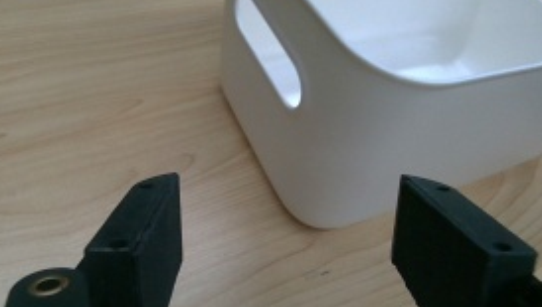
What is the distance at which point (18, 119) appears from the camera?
0.976 feet

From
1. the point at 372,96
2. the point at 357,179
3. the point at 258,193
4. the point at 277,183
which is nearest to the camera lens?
the point at 372,96

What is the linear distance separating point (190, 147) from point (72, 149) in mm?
82

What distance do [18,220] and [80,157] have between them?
2.27 inches

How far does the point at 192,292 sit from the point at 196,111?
0.143 m

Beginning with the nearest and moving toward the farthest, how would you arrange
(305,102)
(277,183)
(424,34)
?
1. (305,102)
2. (277,183)
3. (424,34)

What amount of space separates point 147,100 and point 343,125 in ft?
0.601

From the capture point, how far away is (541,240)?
0.328 m

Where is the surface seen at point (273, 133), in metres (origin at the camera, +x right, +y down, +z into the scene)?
(0.001, -0.012, 0.265)

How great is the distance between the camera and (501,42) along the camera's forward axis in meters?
0.391

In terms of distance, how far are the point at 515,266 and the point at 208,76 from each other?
0.315 m

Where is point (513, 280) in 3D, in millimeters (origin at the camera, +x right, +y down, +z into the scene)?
(40, 21, 72)

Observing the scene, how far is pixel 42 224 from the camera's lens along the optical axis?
0.839 feet

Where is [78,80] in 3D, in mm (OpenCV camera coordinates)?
(-151, -57, 330)

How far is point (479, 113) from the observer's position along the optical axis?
0.716ft

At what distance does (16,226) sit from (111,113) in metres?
0.106

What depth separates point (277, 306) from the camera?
0.257 metres

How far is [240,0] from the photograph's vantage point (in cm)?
26.2

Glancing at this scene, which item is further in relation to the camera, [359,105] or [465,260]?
[359,105]

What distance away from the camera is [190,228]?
275mm

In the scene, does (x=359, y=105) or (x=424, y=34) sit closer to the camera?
(x=359, y=105)

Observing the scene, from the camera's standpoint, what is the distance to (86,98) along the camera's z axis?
32.1 cm

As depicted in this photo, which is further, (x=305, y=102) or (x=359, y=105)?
(x=305, y=102)
